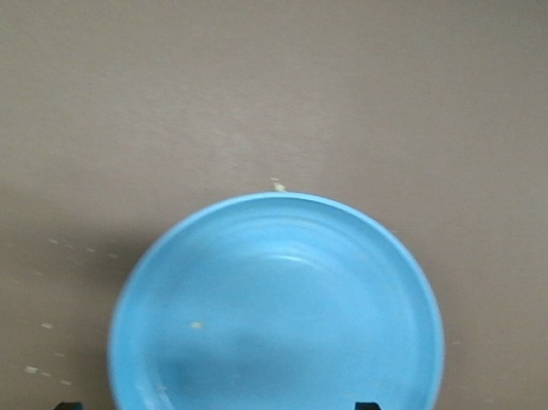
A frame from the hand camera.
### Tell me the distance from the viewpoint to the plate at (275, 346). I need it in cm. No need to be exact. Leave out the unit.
29

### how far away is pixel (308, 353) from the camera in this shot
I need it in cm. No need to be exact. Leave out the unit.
29

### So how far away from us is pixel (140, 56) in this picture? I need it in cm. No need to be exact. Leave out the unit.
28

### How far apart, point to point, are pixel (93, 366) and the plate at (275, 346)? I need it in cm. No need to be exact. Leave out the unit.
12

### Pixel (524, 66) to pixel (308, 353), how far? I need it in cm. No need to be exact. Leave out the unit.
23

